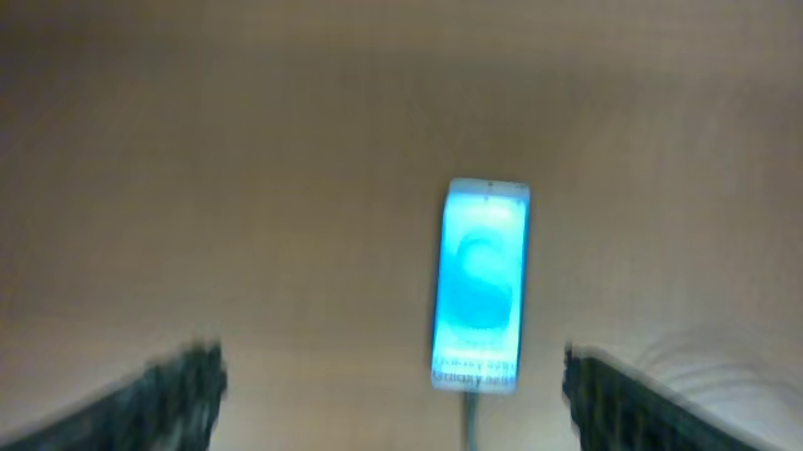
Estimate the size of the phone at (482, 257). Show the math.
Real span ≈ 18.2 cm
Edges: (473, 391), (488, 180)
Span in the image = √((488 − 473)² + (391 − 180)²) = 212 px
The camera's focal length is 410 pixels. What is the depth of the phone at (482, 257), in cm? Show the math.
Depth = focal length × real span ÷ span in the image = 410 × 18.2 ÷ 212 = 35.2 cm
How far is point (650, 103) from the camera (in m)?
0.374
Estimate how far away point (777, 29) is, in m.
0.385
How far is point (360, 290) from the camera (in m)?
0.349
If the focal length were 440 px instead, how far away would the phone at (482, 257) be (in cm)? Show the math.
Depth = focal length × real span ÷ span in the image = 440 × 18.2 ÷ 212 = 37.8 cm
